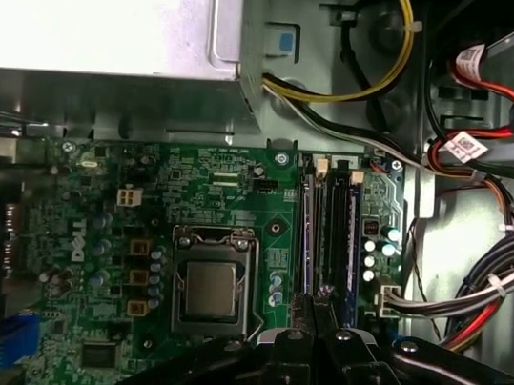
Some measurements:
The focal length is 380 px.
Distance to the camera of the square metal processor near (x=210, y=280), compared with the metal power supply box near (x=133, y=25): farther.
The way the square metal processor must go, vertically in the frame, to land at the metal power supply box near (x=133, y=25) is up.
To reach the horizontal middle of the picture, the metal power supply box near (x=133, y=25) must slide right.
